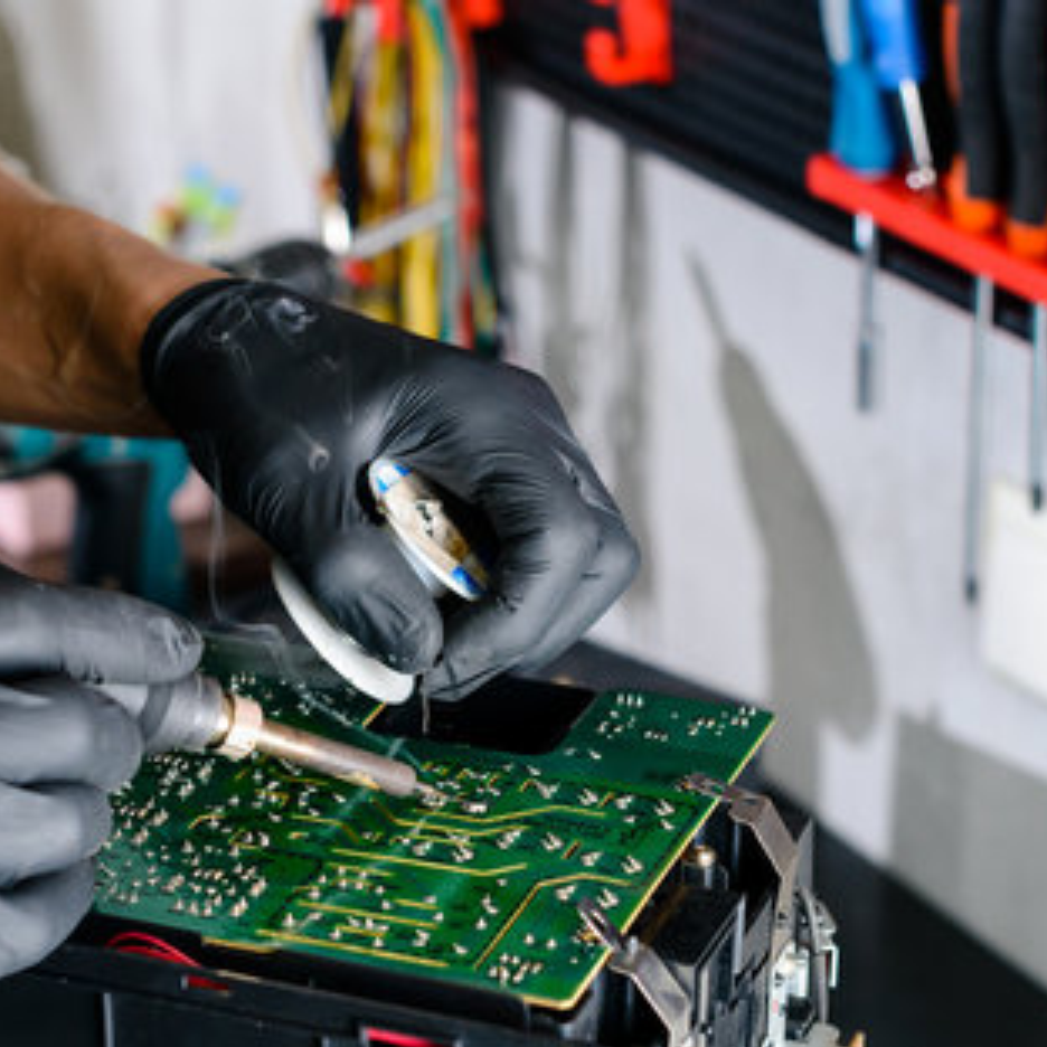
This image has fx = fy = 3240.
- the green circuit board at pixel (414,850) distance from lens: 86.7 cm.
